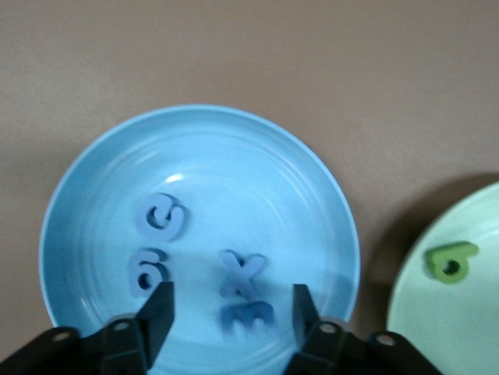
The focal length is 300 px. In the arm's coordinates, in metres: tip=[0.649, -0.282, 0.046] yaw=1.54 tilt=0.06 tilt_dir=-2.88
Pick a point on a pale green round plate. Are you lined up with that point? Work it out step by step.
Pale green round plate: pixel (449, 320)
Spot straight below the gripper: (237, 281)
Error right in the picture ~ 0.143 m
Error up in the picture ~ -0.029 m
Picture right, in the arm's axes = (cos(yaw), sin(yaw)) = (cos(1.54), sin(1.54)) = (0.031, 1.000)
Picture up, in the arm's axes = (-sin(yaw), cos(yaw)) = (-1.000, 0.031)
Move = error right * picture right + error up * picture up = 0.143 * (0.031, 1.000) + (-0.029) * (-1.000, 0.031) = (0.033, 0.142) m
New position = tip + move = (0.649, -0.282) + (0.033, 0.142) = (0.682, -0.140) m
Length of the move = sqrt(0.033**2 + 0.142**2) = 0.146 m
Lined up (within 0.02 m)? 0.146 >= 0.02, so no
